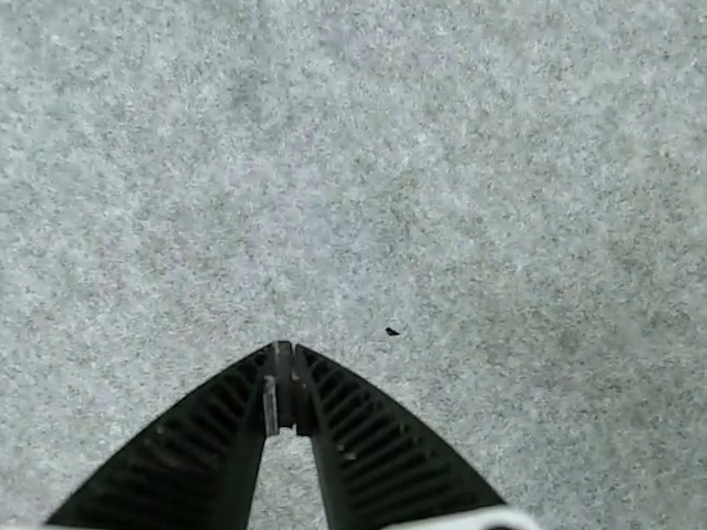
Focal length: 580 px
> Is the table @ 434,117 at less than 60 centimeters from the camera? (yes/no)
Yes.
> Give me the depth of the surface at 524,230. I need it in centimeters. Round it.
26 centimeters.
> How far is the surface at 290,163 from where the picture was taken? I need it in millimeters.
251 millimeters.
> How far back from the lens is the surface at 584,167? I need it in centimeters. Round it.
26 centimeters.
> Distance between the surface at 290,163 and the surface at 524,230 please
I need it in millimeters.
105 millimeters.
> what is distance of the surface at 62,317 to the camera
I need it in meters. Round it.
0.26 meters.
